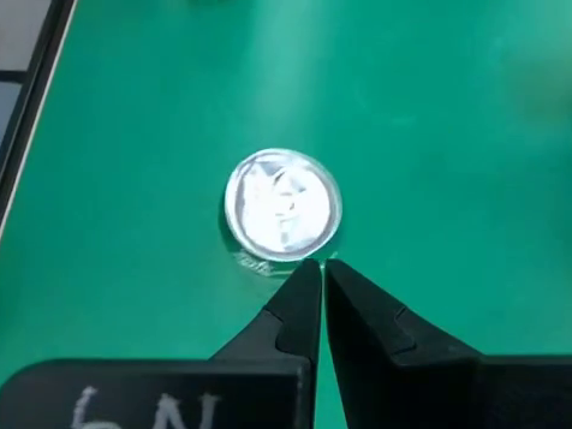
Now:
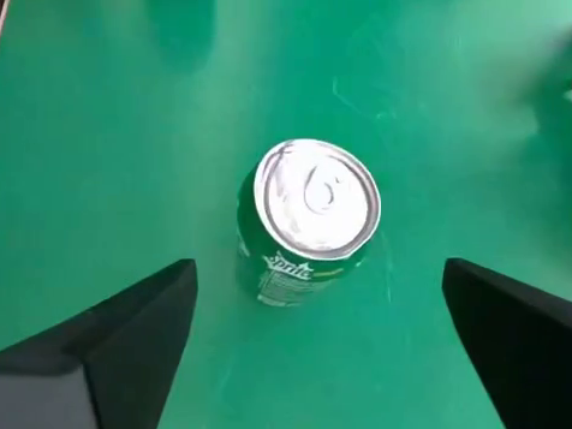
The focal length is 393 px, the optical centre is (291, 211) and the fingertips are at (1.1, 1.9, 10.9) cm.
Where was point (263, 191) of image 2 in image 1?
[234, 197]
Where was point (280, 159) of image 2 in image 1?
[251, 169]
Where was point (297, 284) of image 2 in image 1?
[258, 278]
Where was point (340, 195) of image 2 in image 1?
[301, 203]
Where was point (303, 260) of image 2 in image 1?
[262, 258]
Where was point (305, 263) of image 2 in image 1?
[265, 262]
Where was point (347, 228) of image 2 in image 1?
[306, 233]
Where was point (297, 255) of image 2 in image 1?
[255, 254]
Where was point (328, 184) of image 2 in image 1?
[291, 192]
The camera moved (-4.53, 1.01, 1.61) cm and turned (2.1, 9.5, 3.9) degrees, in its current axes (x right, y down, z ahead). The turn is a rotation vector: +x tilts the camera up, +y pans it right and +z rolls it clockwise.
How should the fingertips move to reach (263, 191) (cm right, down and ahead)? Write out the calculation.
Match in image 1: (234, 197)
Lens distortion: small
With the camera's turn undone = (234, 197) rotated by (-2.1, -9.5, -3.9) degrees = (165, 218)
Disparity in x = 165 - 263 = -98 px
Pixels from centre = 165 - 291 = -126 px
Depth = (focal length × move right - pixels from centre × move ahead) / disparity = (393 × (-4.53) - (-126) × 1.61) / (-98) = (-1780.29 - (-202.86)) / (-98) = -1577.43 / (-98) = 16.1 cm
Right of the camera = (x - centre x) × depth / focal length = (263 - 291) × 16.1 / 393 = -1.1 cm
Down from the camera = (y - centre y) × depth / focal length = (191 - 211) × 16.1 / 393 = -0.8 cm
Offset = (right, down, depth) - fingertips = (-1.1, -0.8, 16.1) - (1.1, 1.9, 10.9) = (-2.2, -2.7, 5.2) cm
Is that point where the fingertips would close? no
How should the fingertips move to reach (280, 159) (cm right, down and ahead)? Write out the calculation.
Match in image 1: (251, 169)
Lens distortion: small
With the camera's turn undone = (251, 169) rotated by (-2.1, -9.5, -3.9) degrees = (181, 188)
Disparity in x = 181 - 280 = -99 px
Pixels from centre = 181 - 291 = -110 px
Depth = (focal length × move right - pixels from centre × move ahead) / disparity = (393 × (-4.53) - (-110) × 1.61) / (-99) = (-1780.29 - (-177.1)) / (-99) = -1603.19 / (-99) = 16.2 cm
Right of the camera = (x - centre x) × depth / focal length = (280 - 291) × 16.2 / 393 = -0.5 cm
Down from the camera = (y - centre y) × depth / focal length = (159 - 211) × 16.2 / 393 = -2.1 cm
Offset = (right, down, depth) - fingertips = (-0.5, -2.1, 16.2) - (1.1, 1.9, 10.9) = (-1.6, -4.0, 5.3) cm
Is that point where the fingertips would close? no
